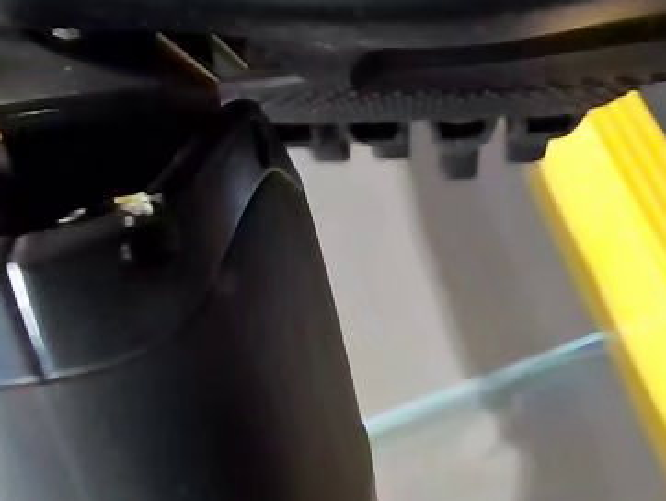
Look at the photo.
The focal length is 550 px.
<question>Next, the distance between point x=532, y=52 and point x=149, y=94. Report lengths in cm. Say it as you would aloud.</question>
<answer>Four centimetres.</answer>
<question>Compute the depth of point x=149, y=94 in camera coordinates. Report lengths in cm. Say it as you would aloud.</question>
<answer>Six centimetres.</answer>
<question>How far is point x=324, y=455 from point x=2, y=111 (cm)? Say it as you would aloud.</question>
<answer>Six centimetres.</answer>
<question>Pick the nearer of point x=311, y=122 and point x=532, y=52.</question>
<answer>Point x=532, y=52.</answer>
